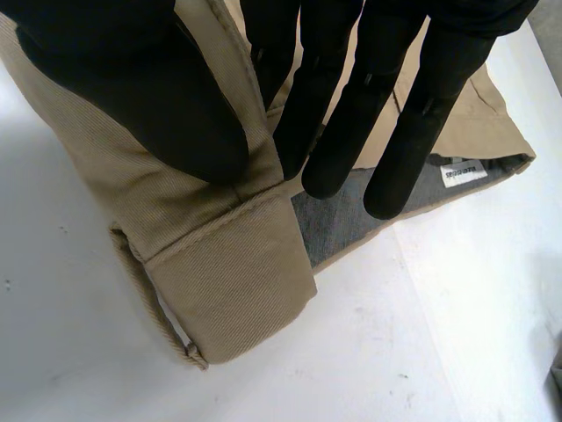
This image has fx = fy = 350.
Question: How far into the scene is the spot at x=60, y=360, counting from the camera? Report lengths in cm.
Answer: 10.5 centimeters.

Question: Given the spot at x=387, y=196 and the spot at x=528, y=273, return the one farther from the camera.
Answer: The spot at x=528, y=273.

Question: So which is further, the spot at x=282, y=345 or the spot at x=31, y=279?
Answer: The spot at x=282, y=345.

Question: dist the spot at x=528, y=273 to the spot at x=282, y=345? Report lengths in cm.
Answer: 26.1 centimeters.

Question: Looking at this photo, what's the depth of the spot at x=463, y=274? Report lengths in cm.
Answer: 24.2 centimeters.

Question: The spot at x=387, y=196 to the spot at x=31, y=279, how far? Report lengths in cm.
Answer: 12.1 centimeters.

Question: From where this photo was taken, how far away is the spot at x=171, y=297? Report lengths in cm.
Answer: 10.4 centimeters.

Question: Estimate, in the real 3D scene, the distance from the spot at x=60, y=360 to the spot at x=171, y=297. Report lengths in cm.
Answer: 4.0 centimeters.

